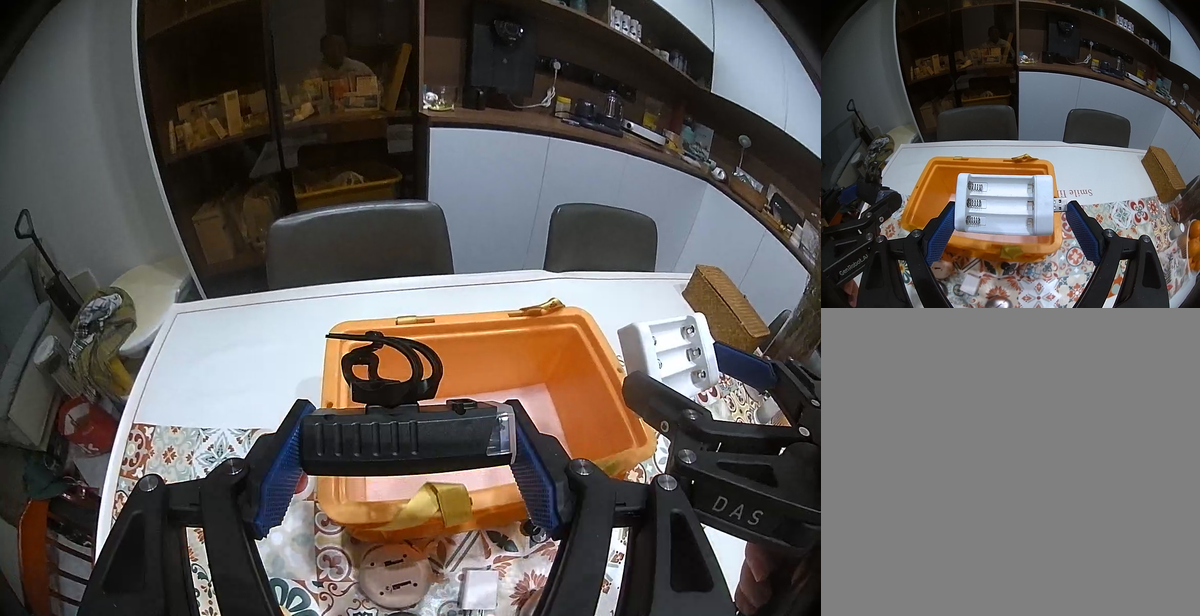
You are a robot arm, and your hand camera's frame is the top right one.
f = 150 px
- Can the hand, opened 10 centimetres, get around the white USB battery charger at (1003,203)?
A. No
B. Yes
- B
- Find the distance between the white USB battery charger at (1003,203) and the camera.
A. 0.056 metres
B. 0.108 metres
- B
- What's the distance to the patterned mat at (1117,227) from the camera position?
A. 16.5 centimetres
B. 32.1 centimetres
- B
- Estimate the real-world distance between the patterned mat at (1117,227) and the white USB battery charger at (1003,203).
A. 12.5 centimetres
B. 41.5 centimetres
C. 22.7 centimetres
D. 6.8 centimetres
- B
